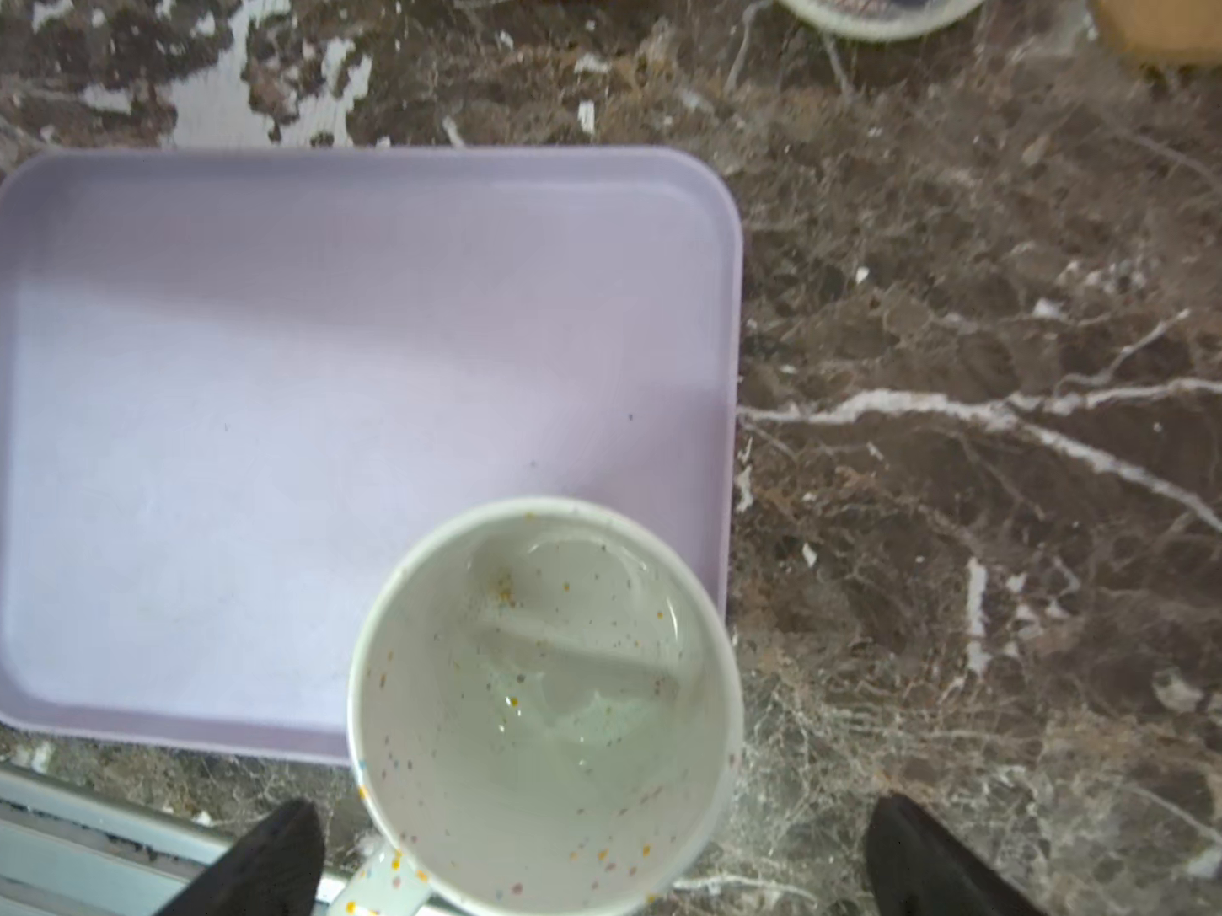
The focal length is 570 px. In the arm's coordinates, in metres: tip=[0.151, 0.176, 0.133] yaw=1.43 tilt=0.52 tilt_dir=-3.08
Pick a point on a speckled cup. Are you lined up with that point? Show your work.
Speckled cup: pixel (541, 693)
Going straight down, the gripper lands at: (621, 661)
Error right in the picture ~ -0.030 m
Error up in the picture ~ -0.012 m
Picture right, in the arm's axes = (cos(yaw), sin(yaw)) = (cos(1.43), sin(1.43)) = (0.140, 0.990)
Picture up, in the arm's axes = (-sin(yaw), cos(yaw)) = (-0.990, 0.140)
Move = error right * picture right + error up * picture up = -0.030 * (0.140, 0.990) + (-0.012) * (-0.990, 0.140) = (0.008, -0.031) m
Goal = tip + move = (0.151, 0.176) + (0.008, -0.031) = (0.159, 0.145) m
Length of the move = sqrt(0.008**2 + (-0.031)**2) = 0.032 m
Lined up (within 0.02 m)? 0.032 >= 0.02, so no
